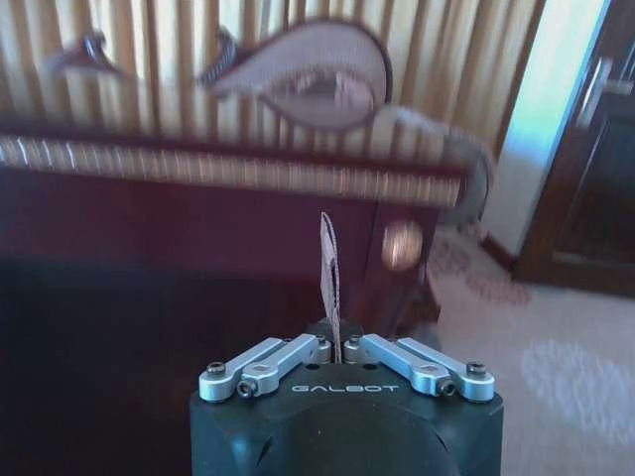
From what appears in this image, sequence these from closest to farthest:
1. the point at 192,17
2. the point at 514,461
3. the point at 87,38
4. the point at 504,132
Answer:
the point at 514,461
the point at 87,38
the point at 192,17
the point at 504,132

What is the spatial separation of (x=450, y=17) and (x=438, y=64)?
0.865 ft

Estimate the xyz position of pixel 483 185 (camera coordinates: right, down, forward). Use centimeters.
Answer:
(52.1, -16.7, 118.4)

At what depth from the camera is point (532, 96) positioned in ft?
6.350

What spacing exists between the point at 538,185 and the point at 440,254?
572 mm

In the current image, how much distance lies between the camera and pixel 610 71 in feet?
4.992

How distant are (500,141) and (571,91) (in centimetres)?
89.2

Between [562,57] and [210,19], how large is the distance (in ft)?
5.975

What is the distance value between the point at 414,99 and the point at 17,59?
2.382 m

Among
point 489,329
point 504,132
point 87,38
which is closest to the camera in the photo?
point 489,329

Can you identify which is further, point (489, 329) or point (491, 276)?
point (491, 276)

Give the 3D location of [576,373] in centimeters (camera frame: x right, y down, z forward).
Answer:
(91.8, 46.3, 134.0)

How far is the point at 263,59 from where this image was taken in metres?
1.794

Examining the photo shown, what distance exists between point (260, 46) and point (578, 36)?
138.7cm

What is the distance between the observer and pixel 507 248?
2019mm

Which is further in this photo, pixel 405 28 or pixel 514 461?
pixel 405 28

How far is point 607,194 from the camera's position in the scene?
170.1cm

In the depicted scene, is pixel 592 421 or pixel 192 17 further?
pixel 192 17

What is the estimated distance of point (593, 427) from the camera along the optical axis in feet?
3.700

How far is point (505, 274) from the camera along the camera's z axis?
6.426 ft

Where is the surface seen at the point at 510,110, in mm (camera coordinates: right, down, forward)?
(1258, -832, 2462)

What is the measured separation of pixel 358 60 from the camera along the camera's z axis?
69.76 inches

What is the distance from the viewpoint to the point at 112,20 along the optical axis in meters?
2.166
